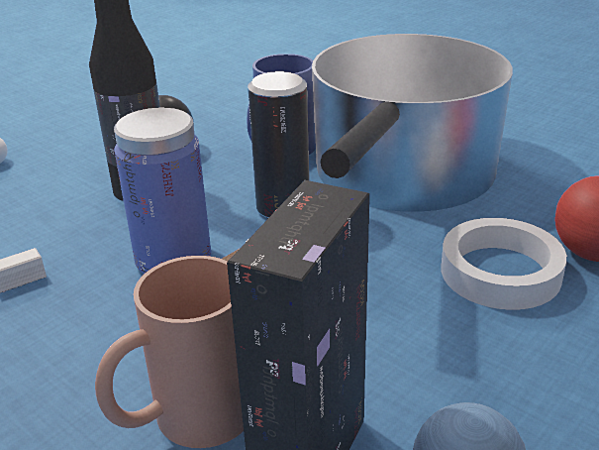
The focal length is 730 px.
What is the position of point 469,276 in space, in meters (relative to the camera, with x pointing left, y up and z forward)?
(-0.136, -0.041, 0.580)

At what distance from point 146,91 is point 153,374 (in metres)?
0.33

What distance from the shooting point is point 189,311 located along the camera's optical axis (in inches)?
19.35

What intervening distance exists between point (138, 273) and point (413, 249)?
0.805 ft

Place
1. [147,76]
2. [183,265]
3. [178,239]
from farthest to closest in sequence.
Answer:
[147,76], [178,239], [183,265]

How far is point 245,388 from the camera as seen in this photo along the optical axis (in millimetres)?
382

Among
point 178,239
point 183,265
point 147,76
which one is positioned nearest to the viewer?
point 183,265

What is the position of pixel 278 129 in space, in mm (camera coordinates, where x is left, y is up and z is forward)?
(18, 85, 646)

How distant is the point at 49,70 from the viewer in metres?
1.08

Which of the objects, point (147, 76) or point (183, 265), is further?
point (147, 76)

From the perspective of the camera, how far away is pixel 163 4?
4.479 ft

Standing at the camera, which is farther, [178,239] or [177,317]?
[178,239]

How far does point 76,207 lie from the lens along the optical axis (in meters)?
0.74

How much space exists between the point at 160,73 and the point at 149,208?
520 millimetres

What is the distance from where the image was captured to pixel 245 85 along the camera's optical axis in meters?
1.00

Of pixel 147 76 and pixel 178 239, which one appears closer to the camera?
pixel 178 239

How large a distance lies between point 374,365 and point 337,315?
0.16m

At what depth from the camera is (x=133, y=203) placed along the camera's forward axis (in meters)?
0.59

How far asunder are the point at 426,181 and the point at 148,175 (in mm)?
270

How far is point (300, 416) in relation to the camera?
374 millimetres

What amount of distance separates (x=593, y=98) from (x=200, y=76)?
535mm

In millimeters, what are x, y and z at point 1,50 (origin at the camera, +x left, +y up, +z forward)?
(474, 278, 1163)

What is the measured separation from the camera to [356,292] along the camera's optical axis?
1.338 ft
